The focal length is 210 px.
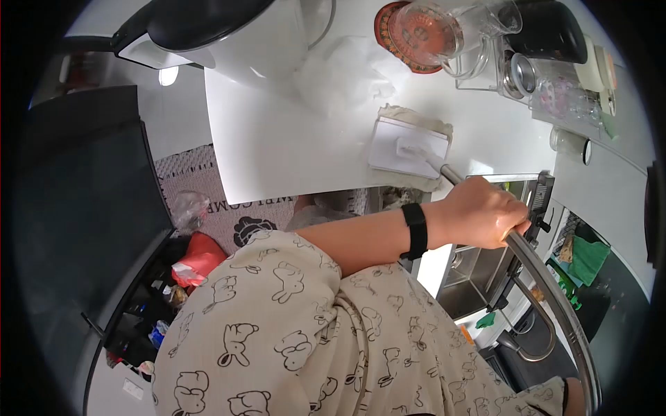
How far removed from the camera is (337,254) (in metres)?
0.23

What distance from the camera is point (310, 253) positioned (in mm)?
194

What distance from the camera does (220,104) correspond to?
0.30 m

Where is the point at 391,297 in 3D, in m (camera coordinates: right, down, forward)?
(0.055, 0.083, 0.198)

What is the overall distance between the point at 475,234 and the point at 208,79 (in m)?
0.47

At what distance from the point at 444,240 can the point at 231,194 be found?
1.248 ft

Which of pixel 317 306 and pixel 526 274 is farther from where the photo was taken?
pixel 526 274

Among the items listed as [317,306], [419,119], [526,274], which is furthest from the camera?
[526,274]

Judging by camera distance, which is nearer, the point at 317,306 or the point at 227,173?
the point at 317,306

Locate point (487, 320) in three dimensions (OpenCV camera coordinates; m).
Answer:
(0.815, 0.567, 0.823)

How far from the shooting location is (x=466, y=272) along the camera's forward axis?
0.90 metres

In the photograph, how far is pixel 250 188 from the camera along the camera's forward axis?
0.39 meters

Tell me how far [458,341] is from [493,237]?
5.65 inches

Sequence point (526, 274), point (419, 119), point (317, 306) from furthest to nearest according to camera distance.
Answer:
point (526, 274) > point (419, 119) > point (317, 306)

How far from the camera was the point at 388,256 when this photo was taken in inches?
9.38

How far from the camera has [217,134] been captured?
32.4 cm

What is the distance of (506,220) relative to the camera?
162 millimetres

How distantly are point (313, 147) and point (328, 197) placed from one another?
2.899ft

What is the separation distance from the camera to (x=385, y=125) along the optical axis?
13.94 inches

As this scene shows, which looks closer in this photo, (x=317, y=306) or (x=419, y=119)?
(x=317, y=306)

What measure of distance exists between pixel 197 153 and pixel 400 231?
1.28m

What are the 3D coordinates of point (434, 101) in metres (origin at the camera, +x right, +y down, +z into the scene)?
(0.195, -0.225, 0.348)

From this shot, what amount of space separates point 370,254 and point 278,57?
338 millimetres
